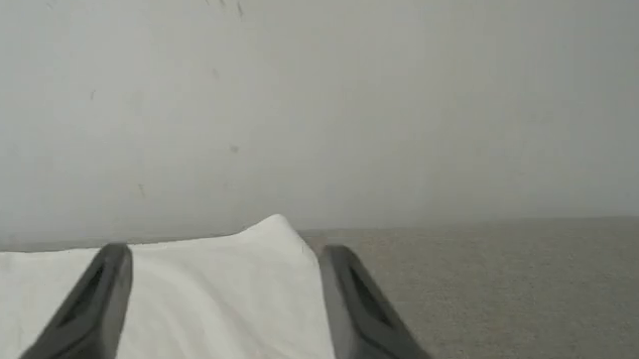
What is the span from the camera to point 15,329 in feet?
1.123

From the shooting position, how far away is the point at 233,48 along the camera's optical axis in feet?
1.662

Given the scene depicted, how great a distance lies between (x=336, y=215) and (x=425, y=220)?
4.08 inches

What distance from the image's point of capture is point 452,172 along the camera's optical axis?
0.586 m

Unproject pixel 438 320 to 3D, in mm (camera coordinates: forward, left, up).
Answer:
(362, -81, -98)

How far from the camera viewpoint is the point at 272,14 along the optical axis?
492 mm

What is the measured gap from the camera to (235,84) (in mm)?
525

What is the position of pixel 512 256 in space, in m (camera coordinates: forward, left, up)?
(0.434, -0.153, -0.063)

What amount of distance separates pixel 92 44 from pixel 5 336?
307 millimetres

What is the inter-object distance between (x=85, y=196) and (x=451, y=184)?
43.9 centimetres

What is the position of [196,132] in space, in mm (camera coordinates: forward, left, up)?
(551, 140, 53)

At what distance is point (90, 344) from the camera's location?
0.075m

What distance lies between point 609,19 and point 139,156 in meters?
0.493

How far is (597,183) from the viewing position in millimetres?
598

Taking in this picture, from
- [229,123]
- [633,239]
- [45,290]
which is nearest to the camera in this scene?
[45,290]

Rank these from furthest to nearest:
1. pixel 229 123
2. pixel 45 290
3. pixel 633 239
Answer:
1. pixel 229 123
2. pixel 633 239
3. pixel 45 290

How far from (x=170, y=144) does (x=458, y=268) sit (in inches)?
13.06

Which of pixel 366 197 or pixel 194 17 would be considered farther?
pixel 366 197

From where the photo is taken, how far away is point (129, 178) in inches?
22.76

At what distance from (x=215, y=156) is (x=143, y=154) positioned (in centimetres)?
8.6

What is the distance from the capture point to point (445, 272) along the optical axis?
0.414 m

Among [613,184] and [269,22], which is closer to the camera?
[269,22]

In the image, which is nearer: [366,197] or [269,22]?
[269,22]
